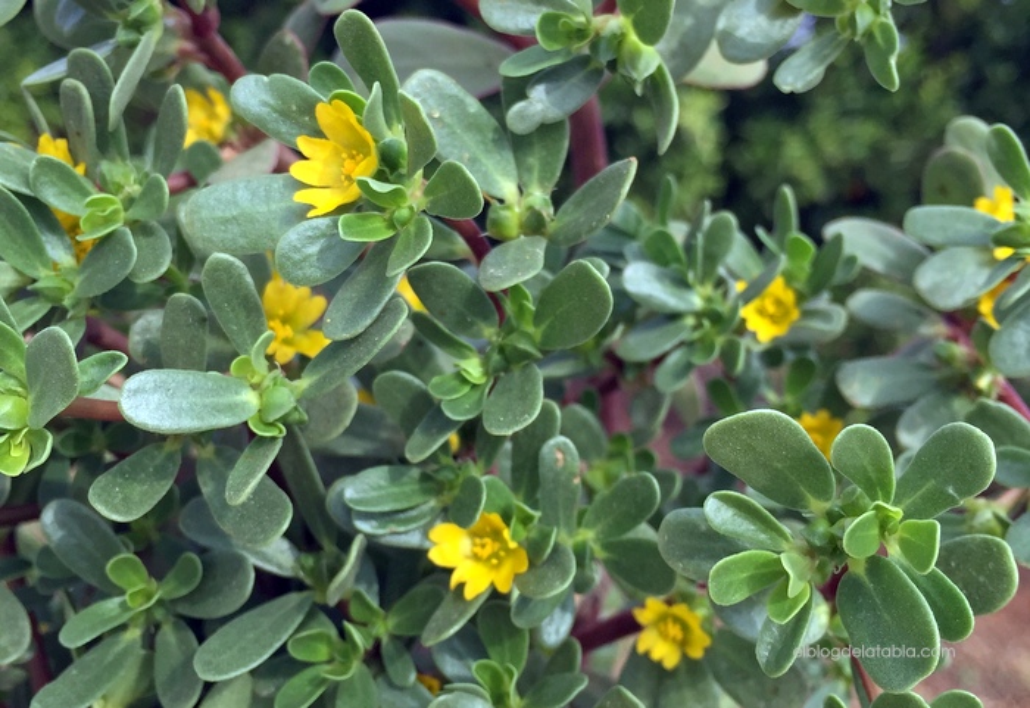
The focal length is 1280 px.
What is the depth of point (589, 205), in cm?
20.4
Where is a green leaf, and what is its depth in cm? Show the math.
Position in the image: (186, 401)
Edge pixels: (119, 401), (259, 402)
Apparent size = sqrt((259 - 119)**2 + (402 - 401)**2) = 140 px
Physical size ~ 2.0 cm
Depth = focal length * physical size / apparent size = 1280 * 2.0 / 140 = 18.3 cm
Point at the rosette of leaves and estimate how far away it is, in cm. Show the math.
Position in the image: (845, 540)
Edge pixels: (674, 511), (1016, 576)
Apparent size = sqrt((1016 - 674)**2 + (576 - 511)**2) = 348 px
Physical size ~ 5.0 cm
Depth = focal length * physical size / apparent size = 1280 * 5.0 / 348 = 18.4 cm
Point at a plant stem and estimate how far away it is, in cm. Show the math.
Position in the image: (587, 142)
Edge pixels: (580, 186), (592, 96)
Apparent size = sqrt((592 - 580)**2 + (186 - 96)**2) = 91 px
Physical size ~ 1.9 cm
Depth = focal length * physical size / apparent size = 1280 * 1.9 / 91 = 26.7 cm
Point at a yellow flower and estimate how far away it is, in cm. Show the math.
Position in the image: (65, 217)
Edge pixels: (52, 136), (81, 261)
Apparent size = sqrt((81 - 52)**2 + (261 - 136)**2) = 128 px
Physical size ~ 2.2 cm
Depth = focal length * physical size / apparent size = 1280 * 2.2 / 128 = 22.0 cm
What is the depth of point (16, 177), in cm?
20.8
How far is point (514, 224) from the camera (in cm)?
20.9
